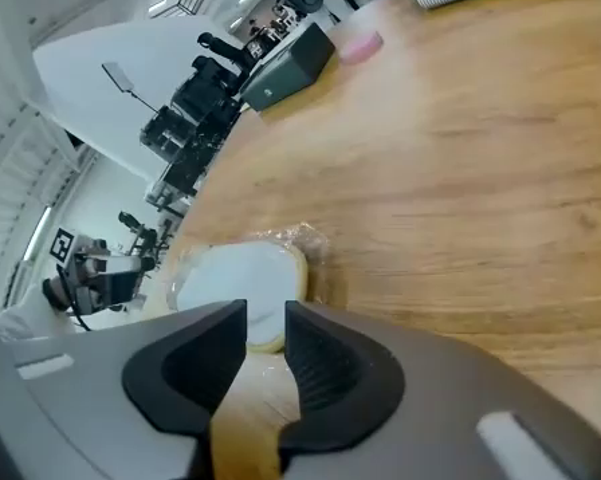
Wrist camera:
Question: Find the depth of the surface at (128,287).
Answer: about 28.5 cm

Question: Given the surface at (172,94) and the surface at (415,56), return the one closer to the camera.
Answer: the surface at (415,56)

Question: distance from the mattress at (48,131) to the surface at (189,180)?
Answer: The camera can't see the mattress from here.

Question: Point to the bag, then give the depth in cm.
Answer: (295,243), 19.8 cm

